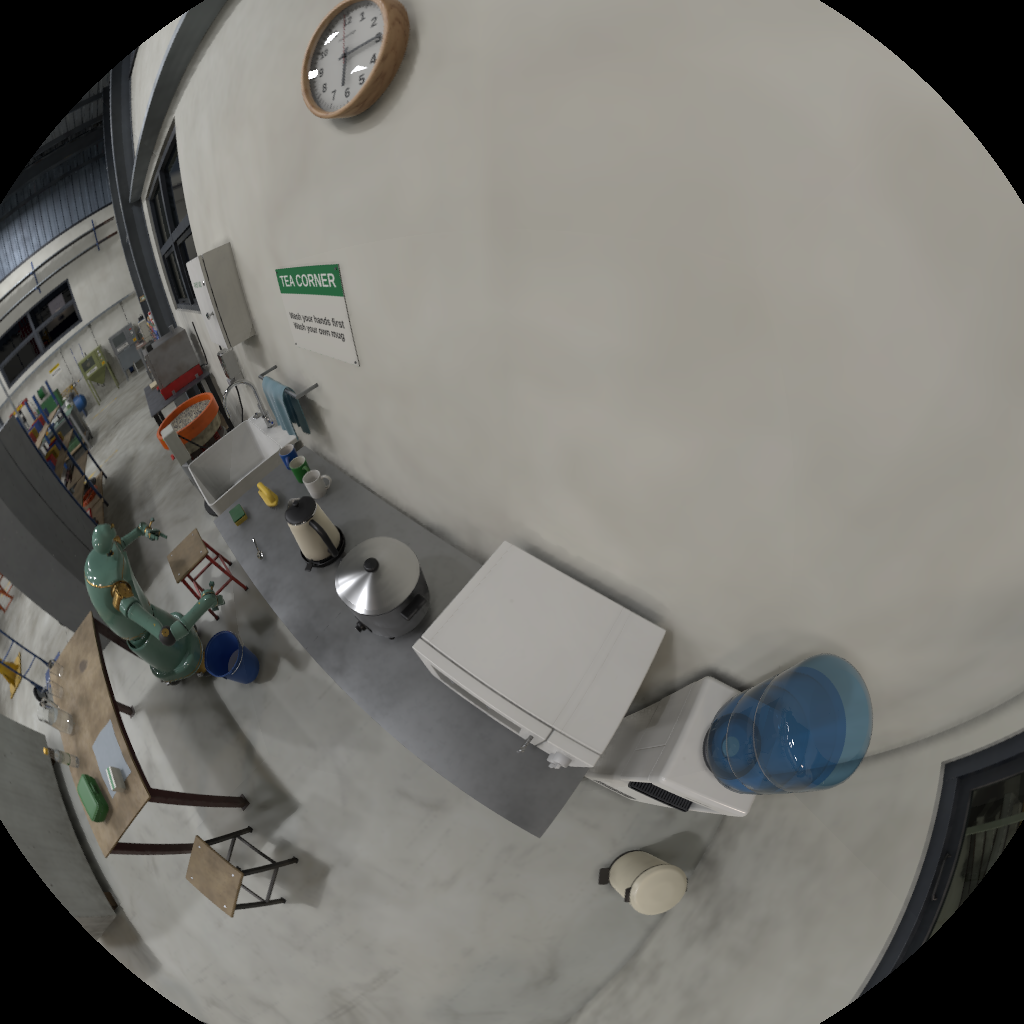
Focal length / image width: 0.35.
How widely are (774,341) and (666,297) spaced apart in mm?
149

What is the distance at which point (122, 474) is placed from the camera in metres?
2.724

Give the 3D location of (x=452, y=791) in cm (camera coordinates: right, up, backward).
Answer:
(-28.3, -132.7, -133.4)

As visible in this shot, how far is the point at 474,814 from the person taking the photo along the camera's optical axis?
4.143ft

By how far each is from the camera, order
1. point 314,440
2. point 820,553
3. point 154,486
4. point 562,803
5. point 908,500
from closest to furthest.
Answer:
1. point 908,500
2. point 820,553
3. point 562,803
4. point 314,440
5. point 154,486

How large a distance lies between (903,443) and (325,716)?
228.2 cm

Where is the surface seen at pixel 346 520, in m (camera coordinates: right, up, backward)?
(-0.634, -0.033, -1.280)

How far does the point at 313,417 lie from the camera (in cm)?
133.1

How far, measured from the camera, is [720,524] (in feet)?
1.807

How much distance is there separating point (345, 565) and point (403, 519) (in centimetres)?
38.9

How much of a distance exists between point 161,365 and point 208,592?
8.083 feet

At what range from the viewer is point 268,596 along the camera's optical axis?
41.46 inches

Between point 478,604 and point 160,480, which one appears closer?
point 478,604

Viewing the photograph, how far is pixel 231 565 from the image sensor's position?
6.770 feet

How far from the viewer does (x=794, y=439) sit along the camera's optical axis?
1.247 ft

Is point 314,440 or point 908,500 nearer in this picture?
point 908,500

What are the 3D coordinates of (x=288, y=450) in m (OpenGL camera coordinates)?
(-1.049, 0.289, -1.450)

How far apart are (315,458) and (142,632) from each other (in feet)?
4.614

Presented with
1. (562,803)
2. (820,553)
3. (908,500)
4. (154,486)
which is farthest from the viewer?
(154,486)

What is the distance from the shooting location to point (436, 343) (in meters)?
0.667

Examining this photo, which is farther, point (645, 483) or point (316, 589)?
point (316, 589)

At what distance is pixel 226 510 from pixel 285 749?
1283 millimetres

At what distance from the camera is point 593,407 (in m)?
0.564
